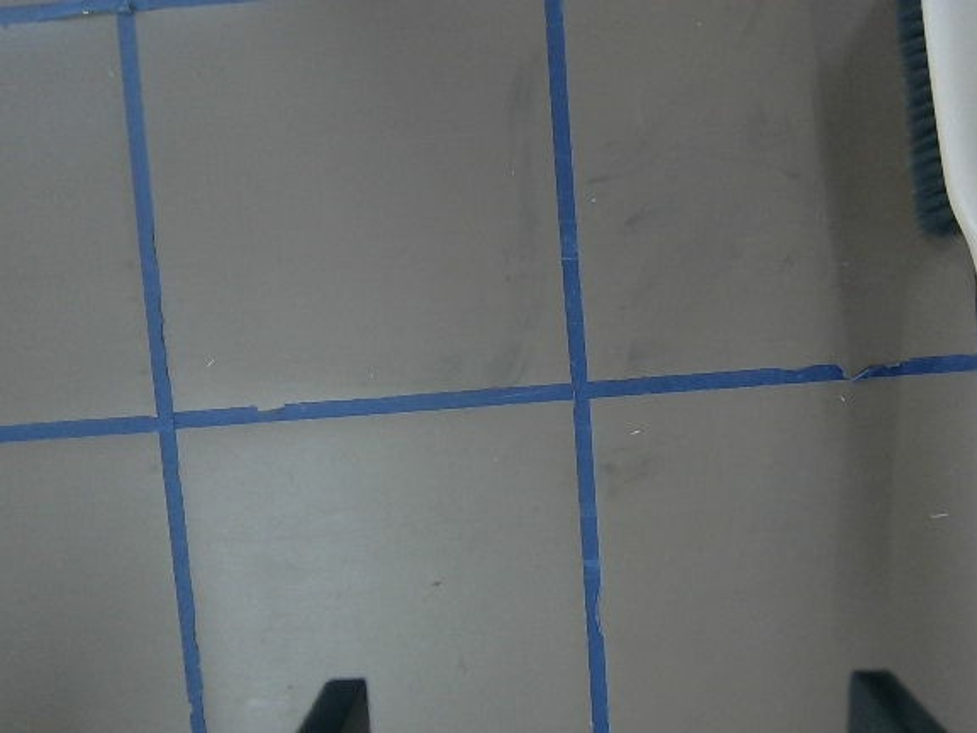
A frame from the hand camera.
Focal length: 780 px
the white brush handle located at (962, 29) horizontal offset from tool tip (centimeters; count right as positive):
20
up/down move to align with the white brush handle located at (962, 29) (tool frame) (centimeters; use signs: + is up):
23
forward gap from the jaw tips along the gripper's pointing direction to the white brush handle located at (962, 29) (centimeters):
25
